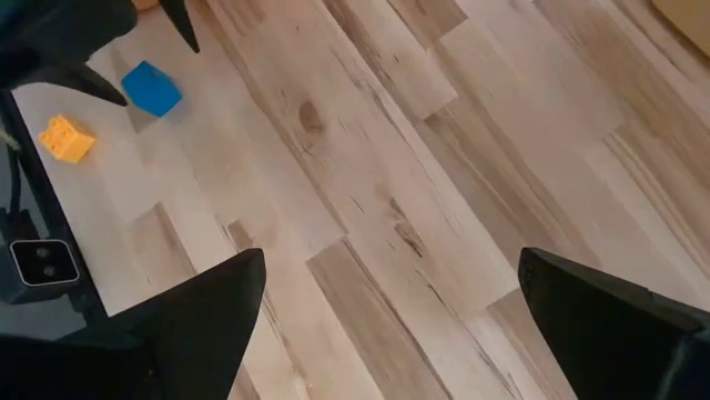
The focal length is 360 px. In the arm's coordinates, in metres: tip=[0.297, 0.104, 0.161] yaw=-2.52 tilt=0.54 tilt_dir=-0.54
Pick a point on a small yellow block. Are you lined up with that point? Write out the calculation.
Small yellow block: pixel (68, 139)
Spot straight below the gripper: (429, 254)
Error right in the picture ~ -0.328 m
Error up in the picture ~ 0.104 m
Picture right, in the arm's axes = (cos(yaw), sin(yaw)) = (cos(-2.52), sin(-2.52)) = (-0.813, -0.582)
Picture up, in the arm's axes = (-sin(yaw), cos(yaw)) = (0.582, -0.813)
Move = error right * picture right + error up * picture up = -0.328 * (-0.813, -0.582) + 0.104 * (0.582, -0.813) = (0.327, 0.106) m
New position = tip + move = (0.297, 0.104) + (0.327, 0.106) = (0.624, 0.210) m
Distance to move = sqrt(0.327**2 + 0.106**2) = 0.344 m
Lined up (within 0.02 m)? 0.344 >= 0.02, so no
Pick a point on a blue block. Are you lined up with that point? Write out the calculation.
Blue block: pixel (149, 87)
Spot straight below the gripper: (429, 254)
Error right in the picture ~ -0.231 m
Error up in the picture ~ 0.141 m
Picture right, in the arm's axes = (cos(yaw), sin(yaw)) = (cos(-2.52), sin(-2.52)) = (-0.813, -0.582)
Picture up, in the arm's axes = (-sin(yaw), cos(yaw)) = (0.582, -0.813)
Move = error right * picture right + error up * picture up = -0.231 * (-0.813, -0.582) + 0.141 * (0.582, -0.813) = (0.270, 0.020) m
New position = tip + move = (0.297, 0.104) + (0.270, 0.020) = (0.567, 0.124) m
Distance to move = sqrt(0.270**2 + 0.020**2) = 0.271 m
Lined up (within 0.02 m)? 0.271 >= 0.02, so no
